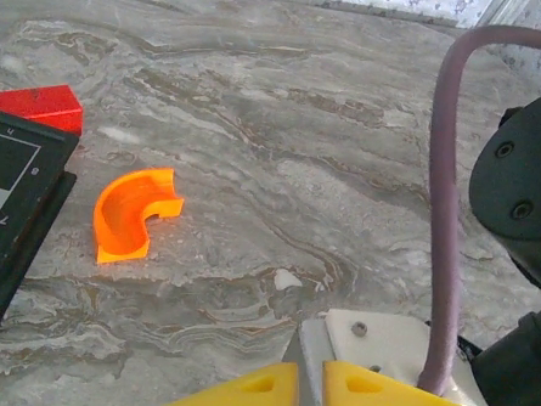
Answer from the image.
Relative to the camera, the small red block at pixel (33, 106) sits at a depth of 34.7 cm.
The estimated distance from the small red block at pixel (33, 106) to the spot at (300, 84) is 28.3 cm.
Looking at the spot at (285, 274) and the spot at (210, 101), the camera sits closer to the spot at (285, 274).
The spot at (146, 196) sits 34.8 cm from the camera.
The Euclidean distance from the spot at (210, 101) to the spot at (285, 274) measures 19.6 cm.
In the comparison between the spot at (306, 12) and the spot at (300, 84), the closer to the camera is the spot at (300, 84).
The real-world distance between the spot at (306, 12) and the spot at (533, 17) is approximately 46.2 cm.
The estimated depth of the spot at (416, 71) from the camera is 65.9 cm.
